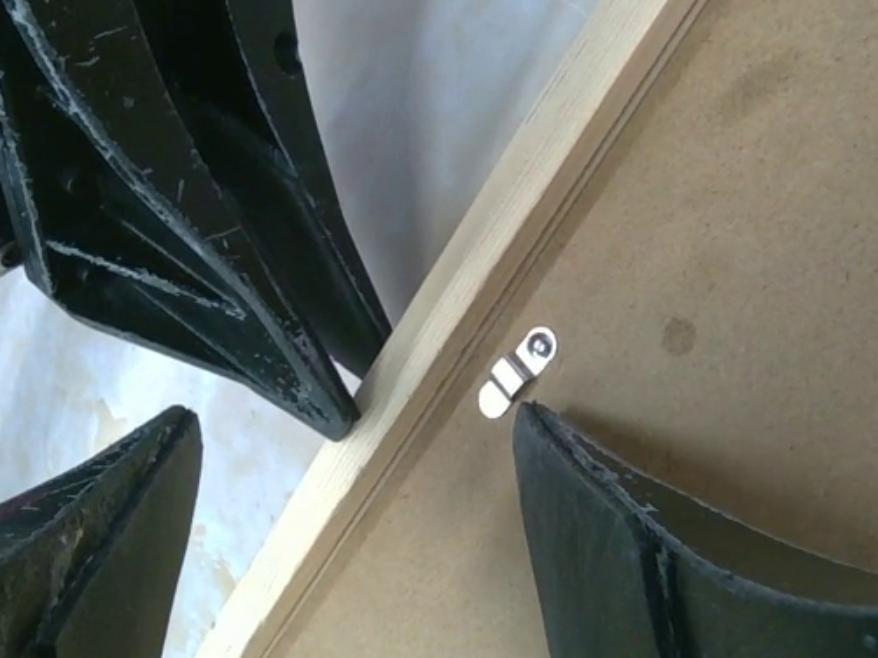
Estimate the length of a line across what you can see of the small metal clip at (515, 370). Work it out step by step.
Physical span ≈ 2.3 cm
Edges: (481, 410), (550, 330)
Span in the image = √((550 - 481)² + (410 - 330)²) = 106 px
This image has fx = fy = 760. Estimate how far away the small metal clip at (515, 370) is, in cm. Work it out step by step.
Depth = focal length · physical span / span in the image = 760 · 2.3 / 106 = 16.5 cm
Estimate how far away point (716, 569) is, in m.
0.07
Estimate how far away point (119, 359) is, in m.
0.31
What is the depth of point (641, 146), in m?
0.14
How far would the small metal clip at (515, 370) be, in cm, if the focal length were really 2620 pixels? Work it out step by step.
Depth = focal length · physical span / span in the image = 2620 · 2.3 / 106 = 56.8 cm
